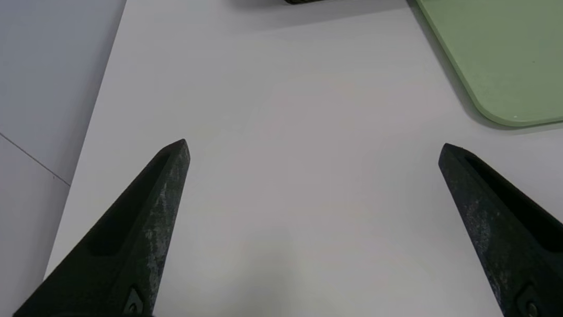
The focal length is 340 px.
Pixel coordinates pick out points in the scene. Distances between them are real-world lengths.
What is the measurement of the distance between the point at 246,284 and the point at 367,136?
18.0cm

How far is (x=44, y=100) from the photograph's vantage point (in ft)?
1.173

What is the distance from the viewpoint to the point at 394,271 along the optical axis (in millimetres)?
260

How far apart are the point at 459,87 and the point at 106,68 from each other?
440 millimetres

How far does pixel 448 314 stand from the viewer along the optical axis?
0.237 metres

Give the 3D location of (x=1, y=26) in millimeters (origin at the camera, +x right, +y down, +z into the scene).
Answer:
(-260, -123, 317)

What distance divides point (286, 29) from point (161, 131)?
0.212m

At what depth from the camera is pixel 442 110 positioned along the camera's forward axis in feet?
1.119

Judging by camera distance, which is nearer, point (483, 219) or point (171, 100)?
point (483, 219)

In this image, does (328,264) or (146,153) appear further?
(146,153)

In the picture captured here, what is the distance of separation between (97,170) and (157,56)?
0.180 m

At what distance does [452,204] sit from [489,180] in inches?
8.12

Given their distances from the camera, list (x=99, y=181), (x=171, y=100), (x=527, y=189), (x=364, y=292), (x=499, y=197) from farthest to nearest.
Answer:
(x=171, y=100) > (x=99, y=181) > (x=527, y=189) > (x=364, y=292) > (x=499, y=197)

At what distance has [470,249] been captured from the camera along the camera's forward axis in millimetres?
261

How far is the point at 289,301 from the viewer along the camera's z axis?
258mm

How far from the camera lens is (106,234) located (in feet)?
0.262

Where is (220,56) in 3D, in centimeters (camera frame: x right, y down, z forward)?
(-7.9, -13.2, 44.0)

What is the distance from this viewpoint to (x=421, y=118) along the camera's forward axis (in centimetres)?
33.9

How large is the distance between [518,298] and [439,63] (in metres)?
0.353

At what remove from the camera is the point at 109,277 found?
69mm

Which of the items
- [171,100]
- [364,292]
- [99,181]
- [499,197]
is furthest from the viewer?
[171,100]

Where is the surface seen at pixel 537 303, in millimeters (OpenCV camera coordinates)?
(58, 33, 74)

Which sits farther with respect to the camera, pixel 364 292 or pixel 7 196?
pixel 7 196
